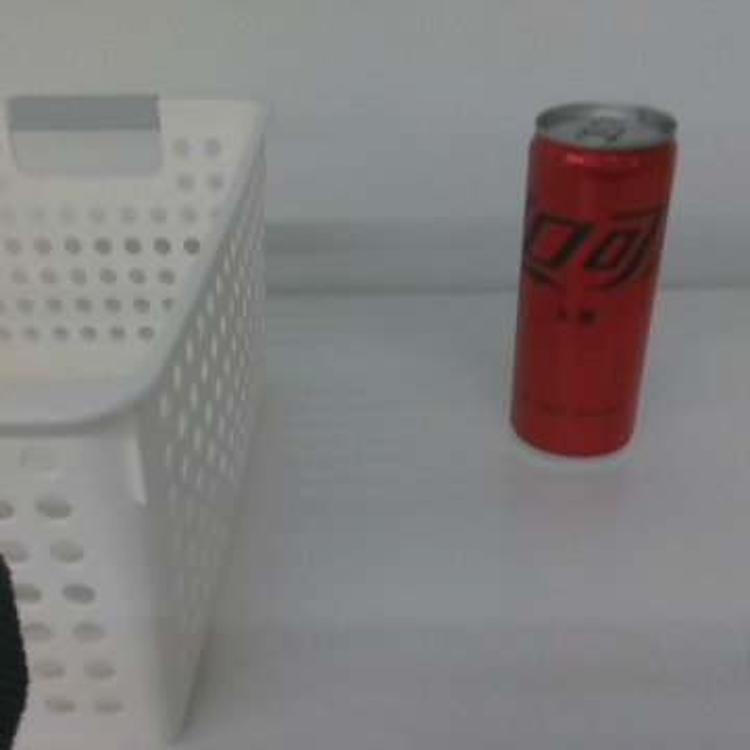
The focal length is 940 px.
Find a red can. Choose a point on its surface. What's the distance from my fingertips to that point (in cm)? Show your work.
Where the fingertips would meet: at (388, 606), depth ≈ 11.9 cm
Red can: at (603, 144), depth ≈ 34.9 cm
Ahead = object depth − fingertip depth = 34.9 − 11.9 = 23.0 cm
Right of the fingertips ≈ 8.6 cm
Down from the fingertips ≈ -11.6 cm
Straight-line distance = √(ahead² + right² + down²) = √(23.0² + 8.6² + (-11.6)²) = 27.2 cm
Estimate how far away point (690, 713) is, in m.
0.32
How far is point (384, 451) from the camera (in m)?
0.44
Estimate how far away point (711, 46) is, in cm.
55.0
